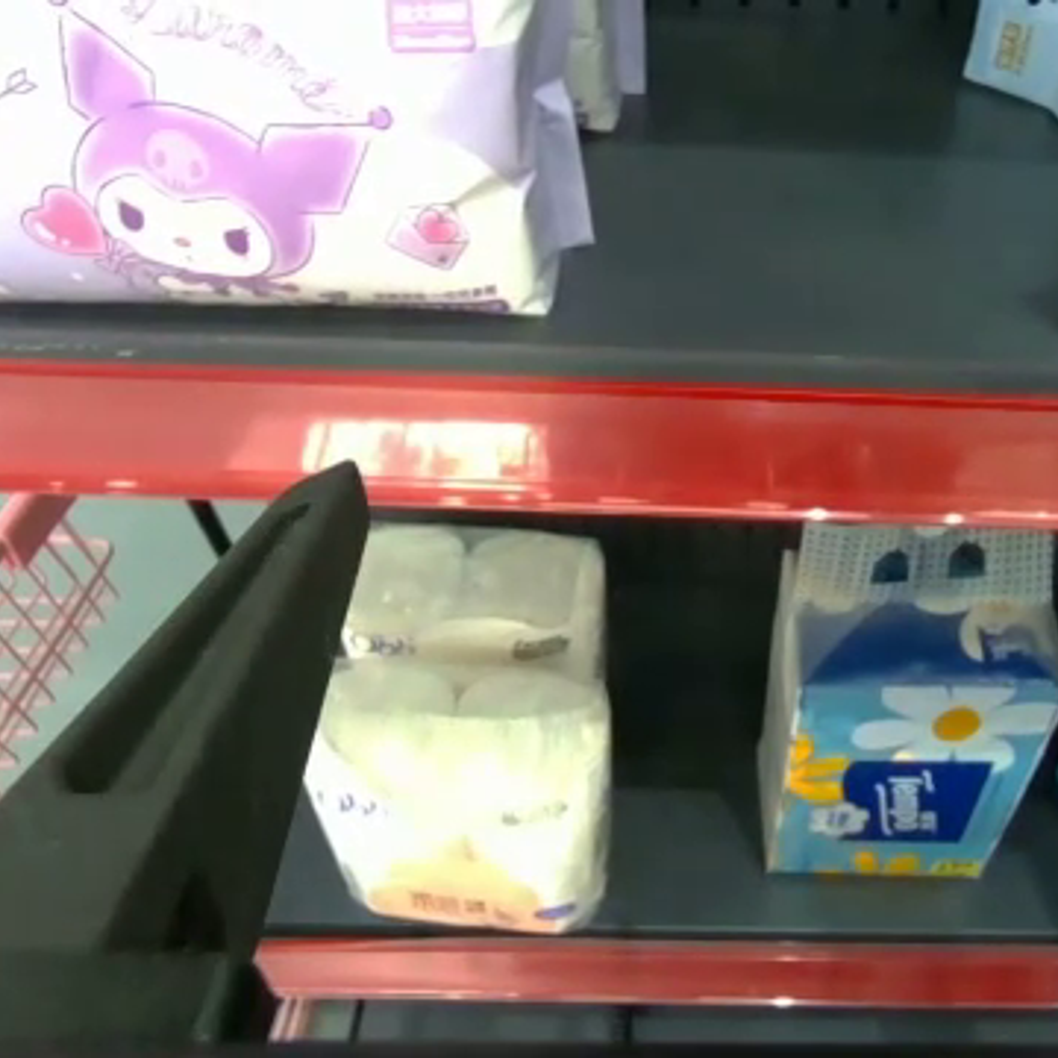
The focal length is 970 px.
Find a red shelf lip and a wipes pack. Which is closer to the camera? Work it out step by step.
Red shelf lip: at (492, 442), depth ≈ 29.1 cm
Wipes pack: at (245, 151), depth ≈ 24.9 cm
Comparison: 24.9 < 29.1
Closer: wipes pack
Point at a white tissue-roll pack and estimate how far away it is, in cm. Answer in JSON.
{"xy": [454, 768], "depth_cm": 50.9}
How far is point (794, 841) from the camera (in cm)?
59.2
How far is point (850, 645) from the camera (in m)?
0.495
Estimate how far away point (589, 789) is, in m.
0.518
